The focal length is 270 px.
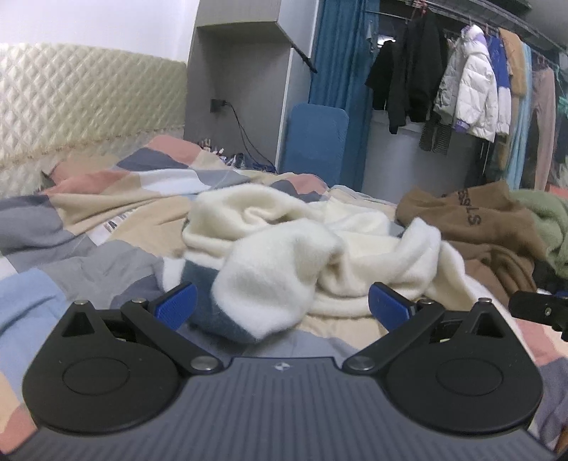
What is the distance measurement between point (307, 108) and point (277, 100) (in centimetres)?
19.3

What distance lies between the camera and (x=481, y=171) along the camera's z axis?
140.3cm

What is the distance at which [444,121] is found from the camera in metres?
1.552

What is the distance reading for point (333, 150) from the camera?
5.076ft

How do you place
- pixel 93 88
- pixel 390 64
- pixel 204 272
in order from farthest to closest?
pixel 390 64, pixel 93 88, pixel 204 272

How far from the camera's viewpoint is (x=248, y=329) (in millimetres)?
259

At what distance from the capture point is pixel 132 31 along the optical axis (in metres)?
0.816

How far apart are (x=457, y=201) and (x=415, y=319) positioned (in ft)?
2.711

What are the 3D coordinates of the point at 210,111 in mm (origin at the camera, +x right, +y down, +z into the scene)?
(-462, -700, 1523)

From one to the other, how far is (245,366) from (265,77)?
5.574ft

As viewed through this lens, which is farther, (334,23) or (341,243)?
(334,23)

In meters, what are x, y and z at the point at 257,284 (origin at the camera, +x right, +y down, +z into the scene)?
(-0.029, 0.068, 0.283)

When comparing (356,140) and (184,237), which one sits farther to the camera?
(356,140)

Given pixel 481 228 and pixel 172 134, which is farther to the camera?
pixel 172 134

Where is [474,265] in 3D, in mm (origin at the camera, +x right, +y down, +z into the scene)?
(405, 93, 451)

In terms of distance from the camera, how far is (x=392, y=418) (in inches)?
1.54

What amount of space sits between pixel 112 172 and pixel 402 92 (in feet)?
4.831

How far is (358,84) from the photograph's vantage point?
6.699 ft

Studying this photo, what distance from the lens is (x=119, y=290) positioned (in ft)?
0.966

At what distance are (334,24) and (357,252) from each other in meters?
2.422

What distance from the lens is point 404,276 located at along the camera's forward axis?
366mm

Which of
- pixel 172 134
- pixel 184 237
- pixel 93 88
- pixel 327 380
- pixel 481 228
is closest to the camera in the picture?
pixel 327 380

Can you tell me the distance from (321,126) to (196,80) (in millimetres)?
796
